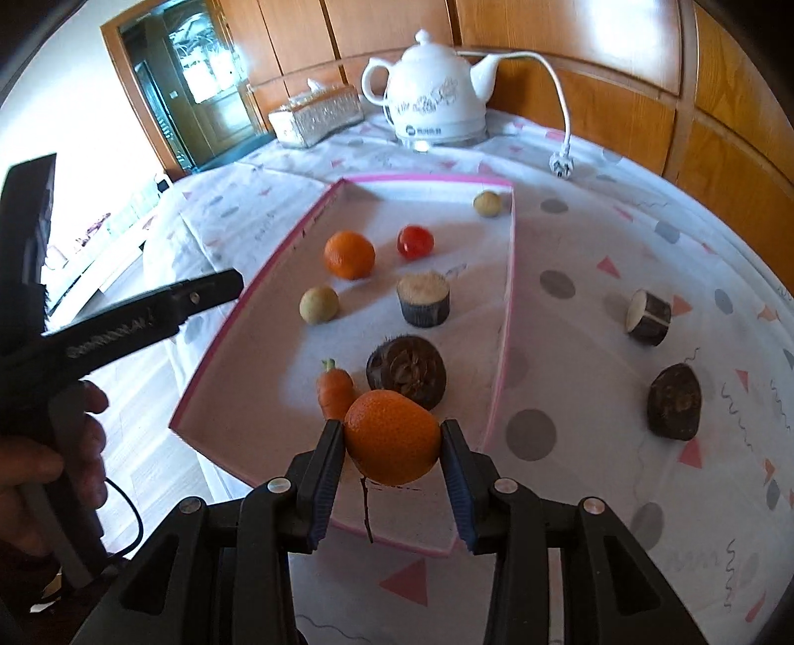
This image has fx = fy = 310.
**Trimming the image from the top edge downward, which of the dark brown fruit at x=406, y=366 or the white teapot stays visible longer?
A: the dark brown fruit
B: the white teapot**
A

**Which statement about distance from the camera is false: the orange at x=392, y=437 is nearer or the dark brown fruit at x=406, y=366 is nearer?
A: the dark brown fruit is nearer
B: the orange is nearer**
A

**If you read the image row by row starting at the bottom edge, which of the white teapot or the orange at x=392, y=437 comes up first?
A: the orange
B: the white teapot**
A

